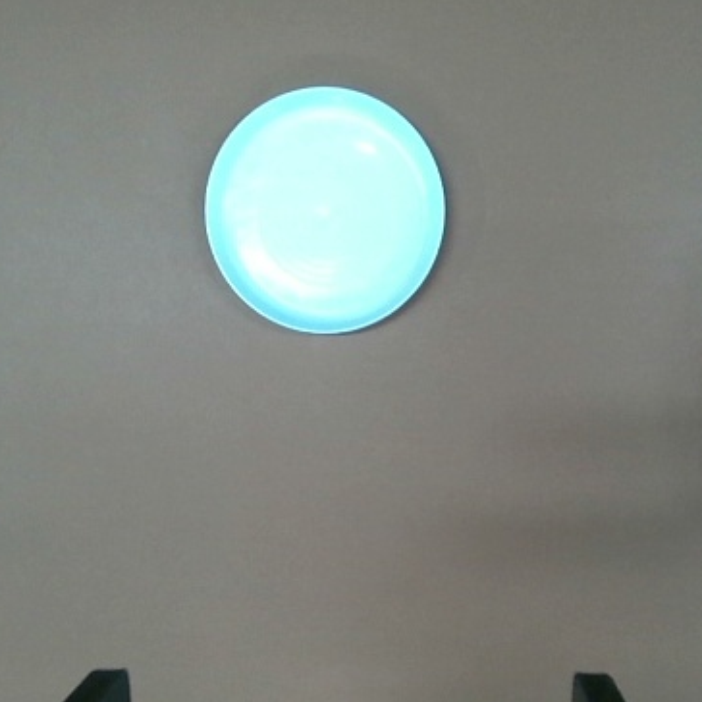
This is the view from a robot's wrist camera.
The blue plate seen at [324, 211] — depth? Somewhere near 58.5cm.
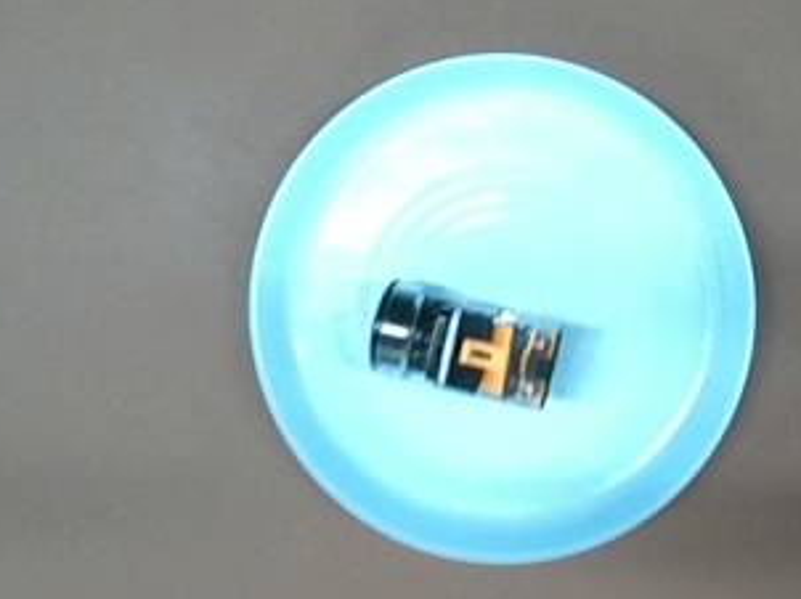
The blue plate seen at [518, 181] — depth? Somewhere near 37.6cm.
